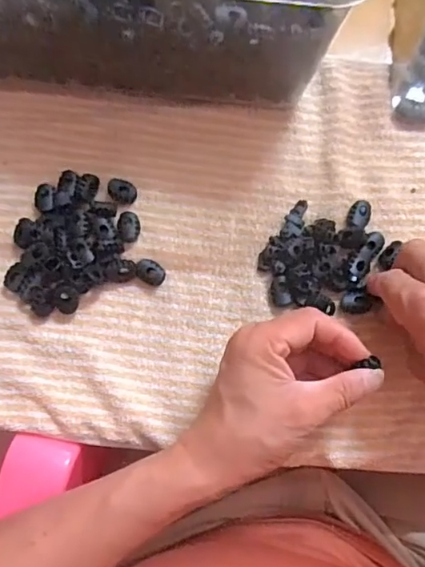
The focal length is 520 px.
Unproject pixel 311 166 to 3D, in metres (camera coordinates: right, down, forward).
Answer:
(0.079, -0.090, 0.417)

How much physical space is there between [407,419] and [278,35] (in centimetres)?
27.6

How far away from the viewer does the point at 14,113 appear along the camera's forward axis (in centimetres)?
43.2

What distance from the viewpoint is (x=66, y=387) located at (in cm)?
36.9

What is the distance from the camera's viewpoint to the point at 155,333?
383 mm

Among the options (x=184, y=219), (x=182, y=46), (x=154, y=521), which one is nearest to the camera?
(x=154, y=521)

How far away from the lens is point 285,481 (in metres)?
0.42

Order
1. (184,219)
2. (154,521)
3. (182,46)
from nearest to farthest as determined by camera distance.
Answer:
(154,521) → (182,46) → (184,219)

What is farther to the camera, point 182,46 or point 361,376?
point 182,46

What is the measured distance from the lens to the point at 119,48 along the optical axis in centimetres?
36.4

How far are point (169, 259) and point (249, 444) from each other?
162 millimetres

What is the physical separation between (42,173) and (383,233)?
0.27 metres

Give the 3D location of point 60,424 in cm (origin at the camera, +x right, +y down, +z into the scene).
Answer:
(-10.9, 10.2, 36.2)

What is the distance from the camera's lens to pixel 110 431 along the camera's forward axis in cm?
36.3

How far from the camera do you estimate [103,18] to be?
342 millimetres

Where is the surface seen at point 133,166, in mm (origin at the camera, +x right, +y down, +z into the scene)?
(-61, -88, 412)

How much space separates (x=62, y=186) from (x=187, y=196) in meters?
0.10

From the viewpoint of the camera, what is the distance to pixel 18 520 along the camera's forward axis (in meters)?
0.30

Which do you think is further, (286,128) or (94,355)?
(286,128)

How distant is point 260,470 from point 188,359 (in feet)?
0.36

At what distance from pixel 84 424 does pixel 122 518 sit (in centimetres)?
8.9

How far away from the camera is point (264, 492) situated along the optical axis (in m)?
0.41

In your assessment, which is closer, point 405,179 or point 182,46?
point 182,46
